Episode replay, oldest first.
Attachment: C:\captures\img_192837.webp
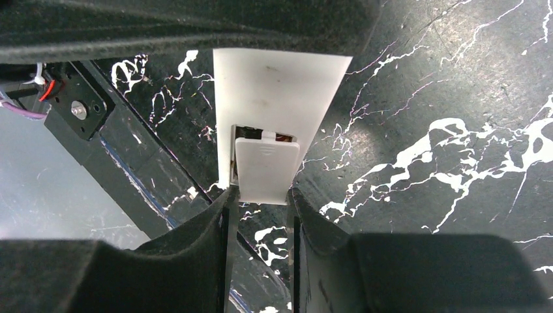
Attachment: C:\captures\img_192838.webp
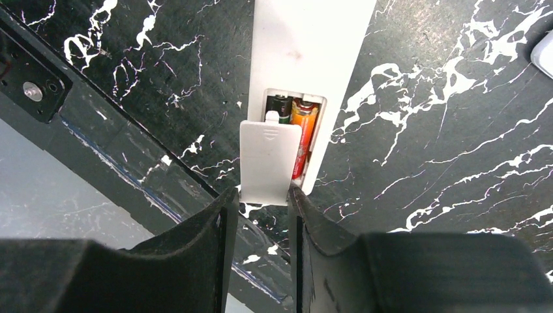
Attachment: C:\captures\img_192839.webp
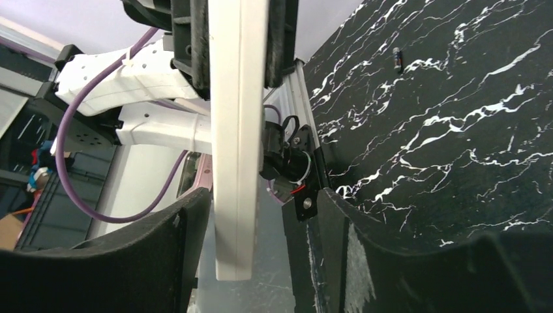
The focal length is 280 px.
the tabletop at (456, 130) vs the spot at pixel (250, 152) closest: the spot at pixel (250, 152)
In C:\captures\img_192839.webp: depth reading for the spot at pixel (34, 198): 228.8 cm
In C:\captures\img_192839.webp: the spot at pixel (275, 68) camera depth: 10.2 cm
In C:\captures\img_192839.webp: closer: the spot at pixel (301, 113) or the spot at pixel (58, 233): the spot at pixel (301, 113)
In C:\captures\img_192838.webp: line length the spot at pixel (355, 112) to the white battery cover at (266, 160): 13.9 cm
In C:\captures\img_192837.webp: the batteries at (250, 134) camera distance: 10.3 cm
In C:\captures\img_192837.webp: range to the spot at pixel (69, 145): 33.3 cm
